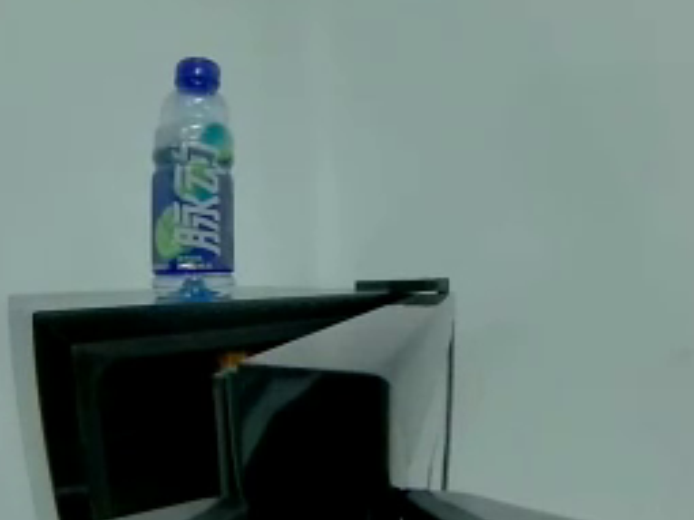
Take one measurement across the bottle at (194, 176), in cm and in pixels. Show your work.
Actual size ≈ 6.8 cm
Opposite edges: (151, 176), (232, 176)
Apparent size = 232 − 151 = 81 px
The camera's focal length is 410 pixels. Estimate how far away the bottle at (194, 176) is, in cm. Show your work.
Depth = focal length × actual size / apparent size = 410 × 6.8 / 81 = 34.4 cm
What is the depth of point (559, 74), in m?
0.662
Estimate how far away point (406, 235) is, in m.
0.836
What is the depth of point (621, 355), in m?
0.631
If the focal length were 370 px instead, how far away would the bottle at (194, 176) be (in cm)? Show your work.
Depth = focal length × actual size / apparent size = 370 × 6.8 / 81 = 31.1 cm
